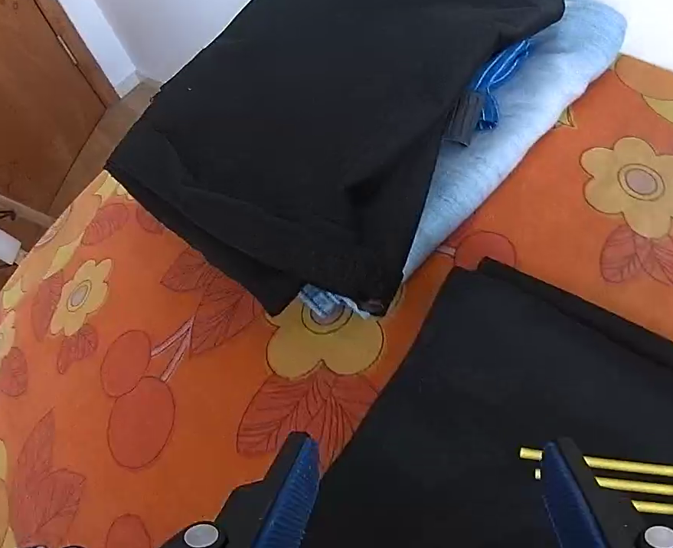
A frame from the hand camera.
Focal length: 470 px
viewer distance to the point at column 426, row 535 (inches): 5.3
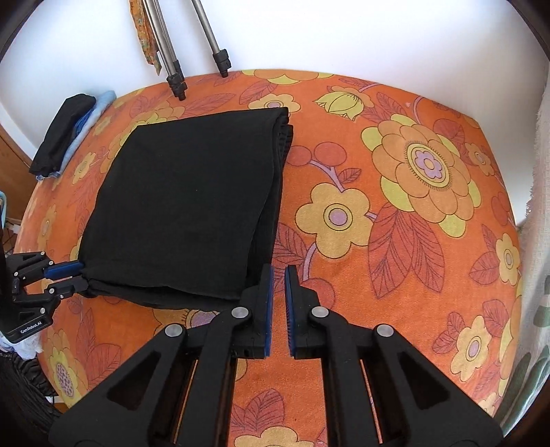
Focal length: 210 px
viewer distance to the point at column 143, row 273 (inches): 5.8
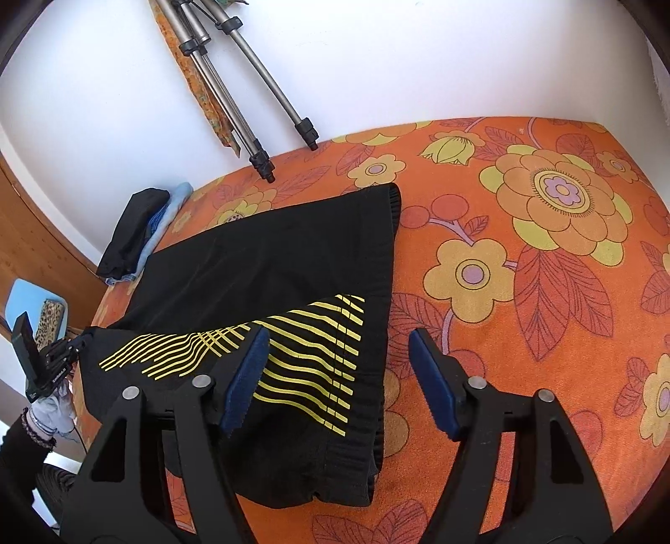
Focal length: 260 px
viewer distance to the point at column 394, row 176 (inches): 10.2
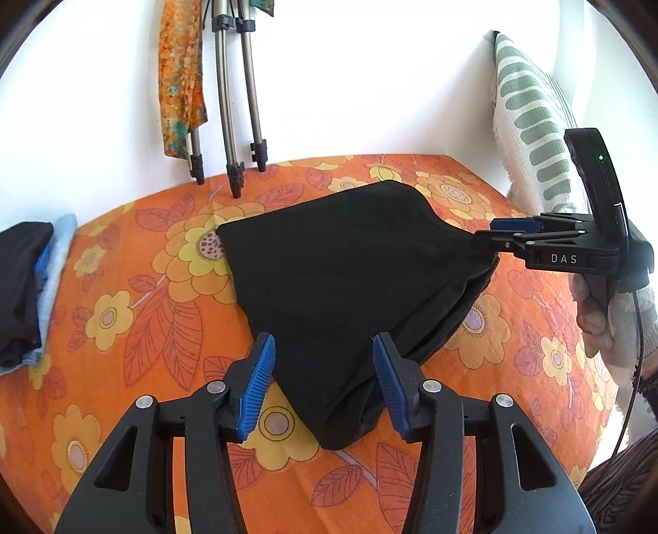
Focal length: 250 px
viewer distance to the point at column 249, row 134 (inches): 13.7
